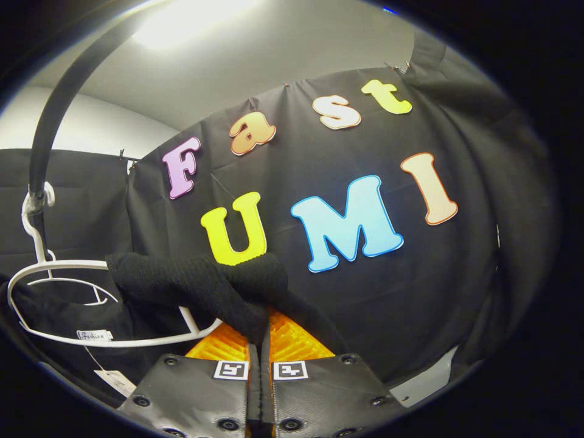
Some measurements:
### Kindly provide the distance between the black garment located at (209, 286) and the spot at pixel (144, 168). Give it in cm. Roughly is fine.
~124 centimetres

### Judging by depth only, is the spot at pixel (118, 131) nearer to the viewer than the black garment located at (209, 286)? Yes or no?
no

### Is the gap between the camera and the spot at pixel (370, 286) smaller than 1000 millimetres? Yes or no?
yes

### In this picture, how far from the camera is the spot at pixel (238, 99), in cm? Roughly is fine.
~200 centimetres

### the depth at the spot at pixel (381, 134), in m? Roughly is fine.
~0.66 metres

